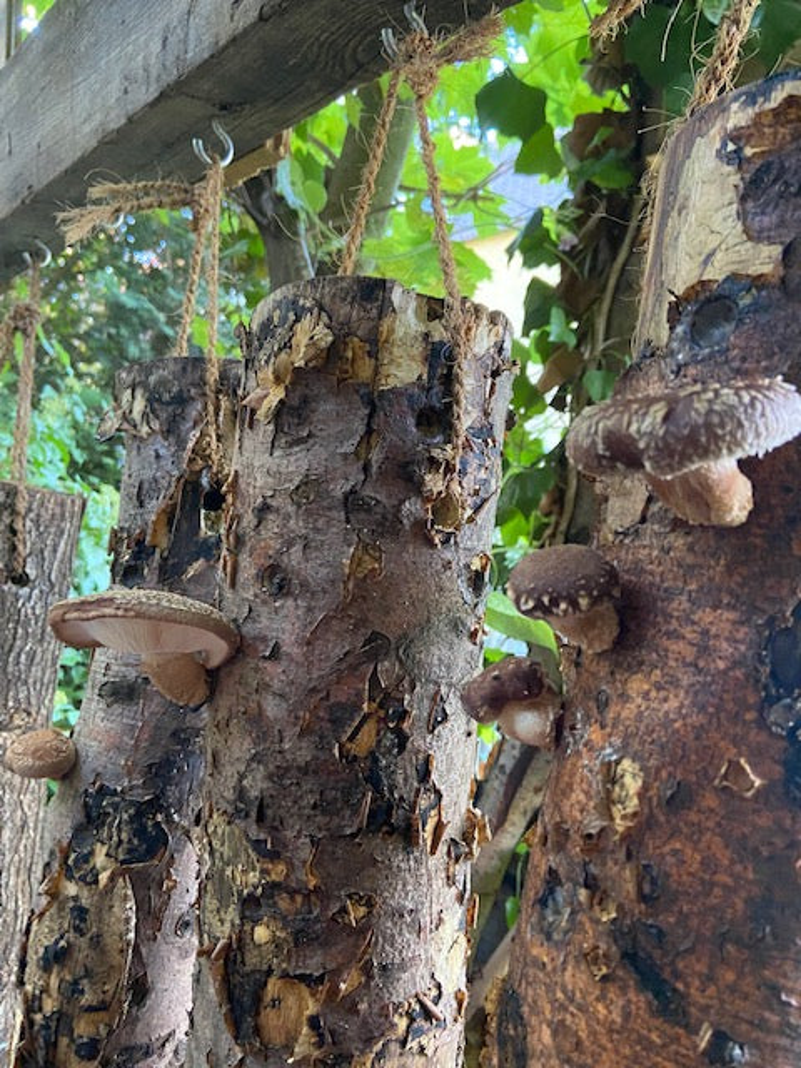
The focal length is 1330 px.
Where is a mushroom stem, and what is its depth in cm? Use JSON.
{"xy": [708, 494], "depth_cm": 43.0}
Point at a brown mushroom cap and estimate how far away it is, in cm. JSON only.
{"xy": [152, 634], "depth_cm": 60.3}
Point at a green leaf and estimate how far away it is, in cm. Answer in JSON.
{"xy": [516, 623], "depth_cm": 83.9}
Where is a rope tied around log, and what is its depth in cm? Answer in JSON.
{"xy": [424, 84], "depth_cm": 63.4}
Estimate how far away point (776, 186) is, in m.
0.454
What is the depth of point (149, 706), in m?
0.828
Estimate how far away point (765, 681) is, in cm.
43.0
